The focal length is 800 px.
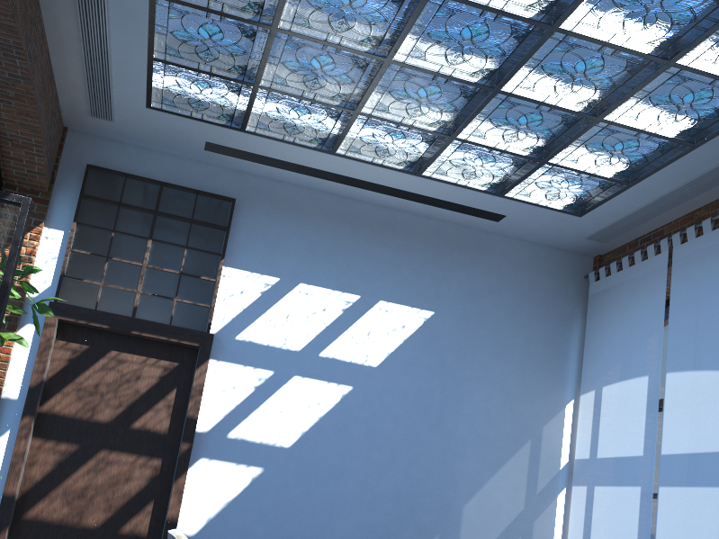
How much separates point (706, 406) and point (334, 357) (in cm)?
307

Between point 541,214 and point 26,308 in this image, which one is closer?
point 26,308

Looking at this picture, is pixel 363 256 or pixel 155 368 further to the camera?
pixel 363 256

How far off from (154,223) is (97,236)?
497mm

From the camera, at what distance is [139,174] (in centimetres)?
715

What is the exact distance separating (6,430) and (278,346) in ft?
7.77

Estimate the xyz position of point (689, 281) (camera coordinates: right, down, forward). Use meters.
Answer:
(2.63, 0.10, 6.49)

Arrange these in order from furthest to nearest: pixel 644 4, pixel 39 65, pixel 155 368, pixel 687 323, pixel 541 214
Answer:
pixel 541 214, pixel 155 368, pixel 687 323, pixel 39 65, pixel 644 4

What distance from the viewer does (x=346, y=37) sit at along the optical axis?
520cm

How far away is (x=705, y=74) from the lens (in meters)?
5.04

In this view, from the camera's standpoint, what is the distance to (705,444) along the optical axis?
5.84 meters

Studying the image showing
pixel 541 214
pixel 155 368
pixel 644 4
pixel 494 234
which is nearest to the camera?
pixel 644 4

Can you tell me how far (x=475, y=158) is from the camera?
21.5 feet

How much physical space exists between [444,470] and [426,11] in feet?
13.5

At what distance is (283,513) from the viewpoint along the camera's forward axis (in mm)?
6723

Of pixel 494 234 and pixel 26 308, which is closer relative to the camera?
pixel 26 308

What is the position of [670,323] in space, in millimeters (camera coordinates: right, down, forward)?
(2528, 445, 6588)

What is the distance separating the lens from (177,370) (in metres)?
6.85

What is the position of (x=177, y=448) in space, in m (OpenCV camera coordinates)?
(-1.56, 1.53, 6.68)

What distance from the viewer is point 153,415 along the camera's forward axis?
22.0 feet

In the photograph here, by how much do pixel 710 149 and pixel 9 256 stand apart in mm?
4731

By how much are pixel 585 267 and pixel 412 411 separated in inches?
93.7

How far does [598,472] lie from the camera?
7041mm
